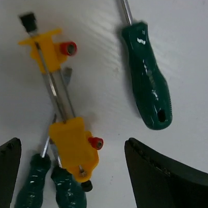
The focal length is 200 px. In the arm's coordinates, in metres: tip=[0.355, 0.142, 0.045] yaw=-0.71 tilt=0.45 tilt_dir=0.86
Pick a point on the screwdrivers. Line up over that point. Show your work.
Screwdrivers: pixel (147, 83)
Going straight down, the gripper lands at: (72, 130)
Error right in the image ≈ 0.064 m
Error up in the image ≈ 0.033 m
Image right, in the arm's axes = (cos(yaw), sin(yaw)) = (cos(-0.71), sin(-0.71)) = (0.758, -0.652)
Image up, in the arm's axes = (-sin(yaw), cos(yaw)) = (0.652, 0.758)
Move = error right × image right + error up × image up = 0.064 × (0.758, -0.652) + 0.033 × (0.652, 0.758) = (0.070, -0.017) m
New position = tip + move = (0.355, 0.142) + (0.070, -0.017) = (0.425, 0.125) m
Distance to move = √(0.070² + (-0.017)²) = 0.072 m
Lined up to begin with (within 0.02 m)? 0.072 ≥ 0.02, so no
